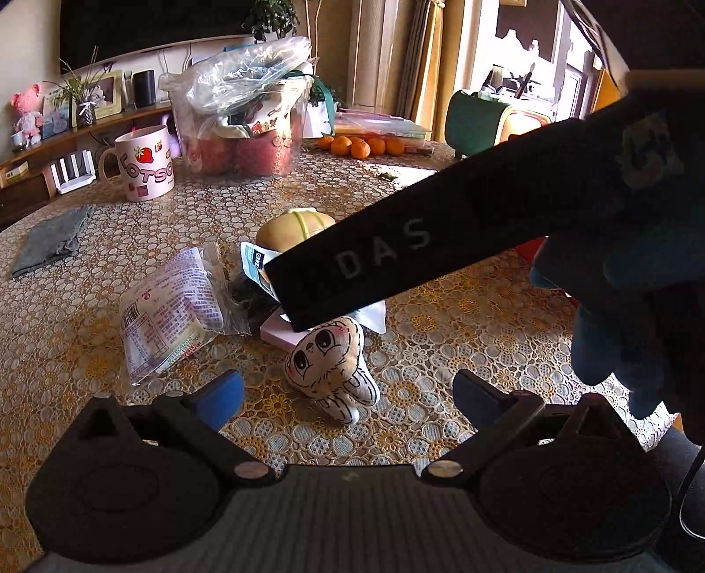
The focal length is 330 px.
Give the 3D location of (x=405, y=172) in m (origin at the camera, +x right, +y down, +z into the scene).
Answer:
(0.092, -0.200, 0.510)

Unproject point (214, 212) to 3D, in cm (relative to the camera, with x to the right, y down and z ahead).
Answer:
(-16.0, -9.7, 36.4)

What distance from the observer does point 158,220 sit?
348 millimetres

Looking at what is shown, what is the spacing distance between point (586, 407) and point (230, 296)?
20.2 cm

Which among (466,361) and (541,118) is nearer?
(466,361)

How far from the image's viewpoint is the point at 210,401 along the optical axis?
0.101m

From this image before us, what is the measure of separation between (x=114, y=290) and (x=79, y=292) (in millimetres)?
48

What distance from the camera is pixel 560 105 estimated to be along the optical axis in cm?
183.6

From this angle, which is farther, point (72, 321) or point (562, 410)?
point (72, 321)

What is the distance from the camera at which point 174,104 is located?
1.160 ft

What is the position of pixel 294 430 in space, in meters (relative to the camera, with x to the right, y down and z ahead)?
(-0.030, 0.077, 0.173)

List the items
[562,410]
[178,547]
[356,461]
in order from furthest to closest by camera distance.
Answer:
1. [356,461]
2. [562,410]
3. [178,547]

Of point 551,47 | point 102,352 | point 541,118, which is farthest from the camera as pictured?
point 551,47

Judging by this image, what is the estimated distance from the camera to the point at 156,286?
185mm

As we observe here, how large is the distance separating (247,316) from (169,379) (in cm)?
6.9

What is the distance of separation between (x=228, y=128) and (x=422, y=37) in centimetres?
151.4

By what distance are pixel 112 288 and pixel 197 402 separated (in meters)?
0.234

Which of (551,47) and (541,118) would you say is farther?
(551,47)

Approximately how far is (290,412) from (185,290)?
9.6 centimetres

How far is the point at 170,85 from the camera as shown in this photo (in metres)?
0.339

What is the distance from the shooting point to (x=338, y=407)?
171 millimetres

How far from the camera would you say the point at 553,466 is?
5.3cm

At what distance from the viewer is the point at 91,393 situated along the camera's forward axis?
16.7 centimetres
